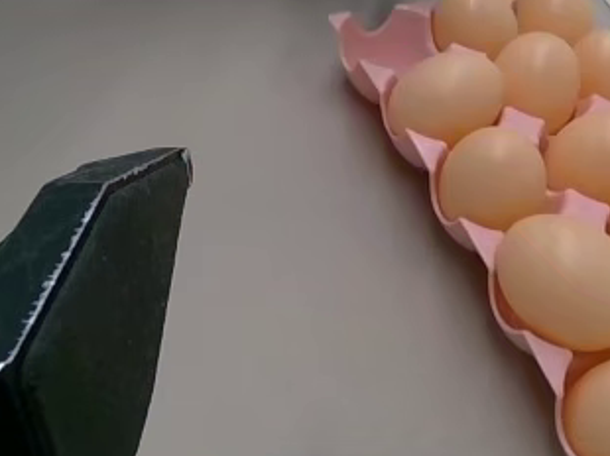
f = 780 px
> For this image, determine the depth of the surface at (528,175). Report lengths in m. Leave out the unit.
0.275
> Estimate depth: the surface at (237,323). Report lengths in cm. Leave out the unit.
27.0
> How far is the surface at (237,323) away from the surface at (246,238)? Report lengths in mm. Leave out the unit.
37
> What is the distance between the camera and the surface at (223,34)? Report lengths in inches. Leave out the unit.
14.5
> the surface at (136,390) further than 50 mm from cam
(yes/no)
yes
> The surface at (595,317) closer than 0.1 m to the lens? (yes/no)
no
